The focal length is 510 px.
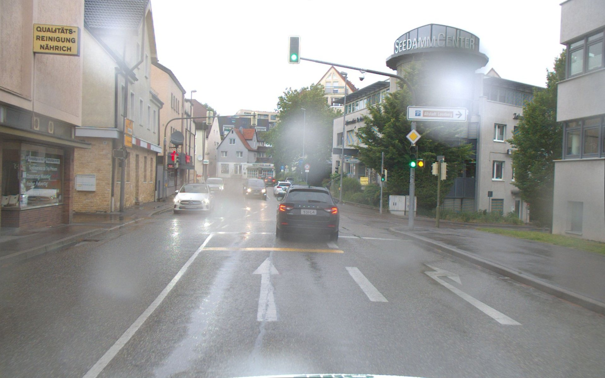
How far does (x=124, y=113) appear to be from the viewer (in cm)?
2477

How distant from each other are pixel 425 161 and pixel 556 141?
13.9 m

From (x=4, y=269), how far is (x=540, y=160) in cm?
2369

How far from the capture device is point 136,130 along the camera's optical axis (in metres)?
27.4

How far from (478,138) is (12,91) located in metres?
39.0

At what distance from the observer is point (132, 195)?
88.7ft

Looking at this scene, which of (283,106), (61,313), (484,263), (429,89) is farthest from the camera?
(283,106)

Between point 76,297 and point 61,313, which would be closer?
point 61,313

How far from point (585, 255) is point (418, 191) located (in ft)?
89.1

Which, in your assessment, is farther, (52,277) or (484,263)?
(484,263)

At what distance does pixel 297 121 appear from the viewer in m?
70.0

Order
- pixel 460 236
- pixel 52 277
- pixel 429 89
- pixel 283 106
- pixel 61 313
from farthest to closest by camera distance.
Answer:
pixel 283 106 → pixel 429 89 → pixel 460 236 → pixel 52 277 → pixel 61 313

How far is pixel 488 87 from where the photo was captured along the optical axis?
151 feet

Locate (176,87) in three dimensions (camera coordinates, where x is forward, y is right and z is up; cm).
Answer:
(4589, -1177, 849)

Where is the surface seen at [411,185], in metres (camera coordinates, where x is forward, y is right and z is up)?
(38.50, 7.89, 0.01)

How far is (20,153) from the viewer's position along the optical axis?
15.8 metres

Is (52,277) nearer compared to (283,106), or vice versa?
(52,277)

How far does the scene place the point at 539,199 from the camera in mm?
25470

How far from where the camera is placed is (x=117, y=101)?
2271cm

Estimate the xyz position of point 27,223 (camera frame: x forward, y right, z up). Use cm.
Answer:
(1414, -777, -99)

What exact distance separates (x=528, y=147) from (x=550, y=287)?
765 inches

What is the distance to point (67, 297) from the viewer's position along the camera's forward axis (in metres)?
6.75

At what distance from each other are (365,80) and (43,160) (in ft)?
37.6
